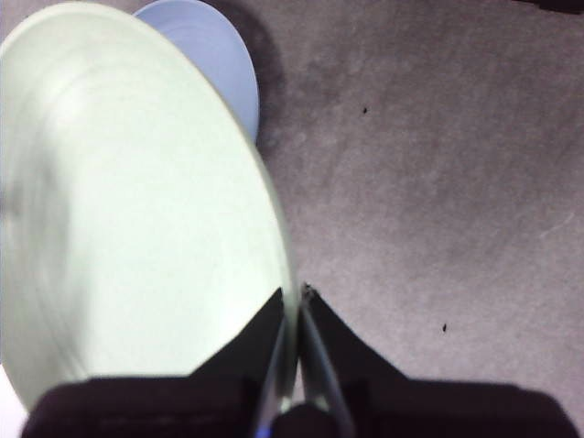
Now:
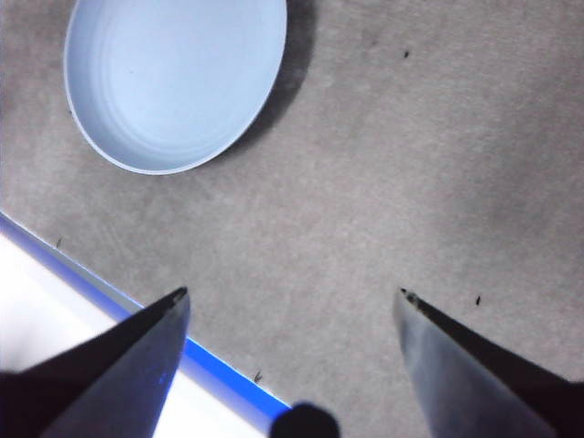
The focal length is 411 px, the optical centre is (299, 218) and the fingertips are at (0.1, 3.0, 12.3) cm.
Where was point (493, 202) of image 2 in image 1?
[450, 240]
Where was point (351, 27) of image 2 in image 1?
[316, 88]
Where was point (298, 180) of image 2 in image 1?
[285, 226]
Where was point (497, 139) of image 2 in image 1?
[448, 183]
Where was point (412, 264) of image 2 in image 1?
[386, 296]
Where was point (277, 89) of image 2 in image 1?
[261, 146]
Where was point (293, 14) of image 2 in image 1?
[266, 79]
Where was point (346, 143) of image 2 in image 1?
[321, 191]
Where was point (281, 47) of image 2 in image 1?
[256, 110]
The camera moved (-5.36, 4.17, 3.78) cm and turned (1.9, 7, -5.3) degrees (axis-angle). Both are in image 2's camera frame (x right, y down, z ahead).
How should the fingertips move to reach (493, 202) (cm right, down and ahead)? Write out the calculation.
Match in image 1: (450, 240)
Lens distortion: small
Without the rotation = (450, 240) rotated by (-1.9, -7, 5.3) degrees = (392, 264)
Shift in x = 392 − 493 = -101 px
Pixels from centre = 392 − 299 = 93 px
Depth = (focal length × move right − pixels from centre × move ahead) ÷ shift = (411 × (-5.36) − 93 × 3.78) ÷ (-101) = (-2202.96 − 351.54) ÷ (-101) = -2554.5 ÷ (-101) = 25.3 cm
Right of the camera = (x − centre x) × depth ÷ focal length = (493 − 299) × 25.3 ÷ 411 = 11.9 cm
Down from the camera = (y − centre y) × depth ÷ focal length = (202 − 218) × 25.3 ÷ 411 = -1.0 cm
From the fingertips = (right, down, depth) − fingertips = (11.9, -1.0, 25.3) − (0.1, 3.0, 12.3) = (11.8, -4.0, 13.0) cm
Would closing now pinch that exact spot? no
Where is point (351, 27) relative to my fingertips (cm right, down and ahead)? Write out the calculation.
Match in image 1: (316, 88)
Lens distortion: small
Without the rotation = (316, 88) rotated by (-1.9, -7, 5.3) degrees = (277, 103)
Shift in y = 103 − 27 = 76 px
Pixels from centre = 103 − 218 = -115 px
Depth = (focal length × move down − pixels from centre × move ahead) ÷ shift = (411 × 4.17 − (-115) × 3.78) ÷ 76 = (1713.87 − (-434.7)) ÷ 76 = 2148.57 ÷ 76 = 28.3 cm
Right of the camera = (x − centre x) × depth ÷ focal length = (351 − 299) × 28.3 ÷ 411 = 3.6 cm
Down from the camera = (y − centre y) × depth ÷ focal length = (27 − 218) × 28.3 ÷ 411 = -13.2 cm
From the fingertips = (right, down, depth) − fingertips = (3.6, -13.2, 28.3) − (0.1, 3.0, 12.3) = (3.5, -16.2, 16.0) cm
Would closing now pinch that exact spot? no
